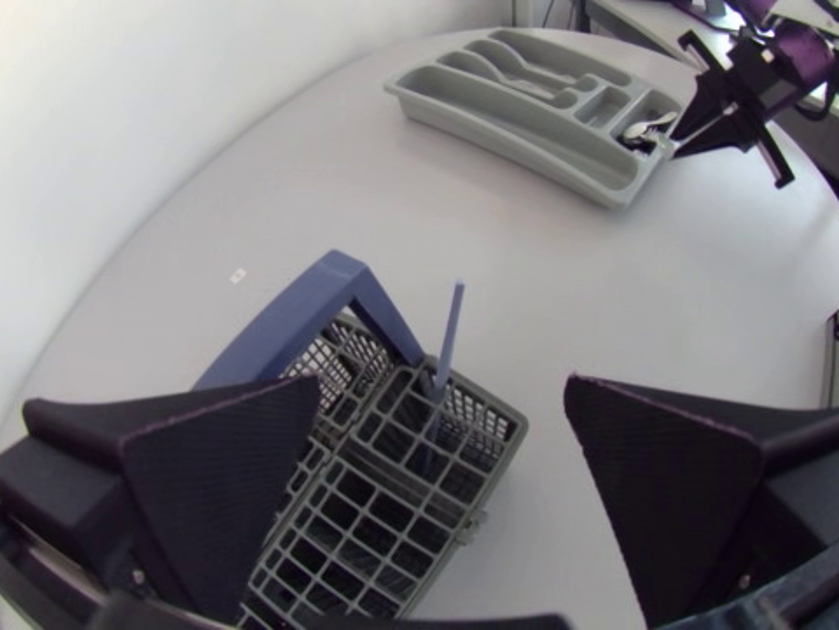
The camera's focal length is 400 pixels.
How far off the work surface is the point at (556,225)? 0.0 centimetres
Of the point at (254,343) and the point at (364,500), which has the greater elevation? the point at (254,343)
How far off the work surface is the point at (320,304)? 21.1 centimetres
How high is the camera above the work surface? 30.7 centimetres
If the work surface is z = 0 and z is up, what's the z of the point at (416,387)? 11.9 centimetres
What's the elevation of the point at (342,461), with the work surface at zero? 12.2 centimetres
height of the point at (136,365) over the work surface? 0.0 centimetres
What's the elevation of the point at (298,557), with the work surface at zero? 12.0 centimetres
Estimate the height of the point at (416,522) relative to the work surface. 11.7 centimetres
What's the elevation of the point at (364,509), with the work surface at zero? 12.2 centimetres
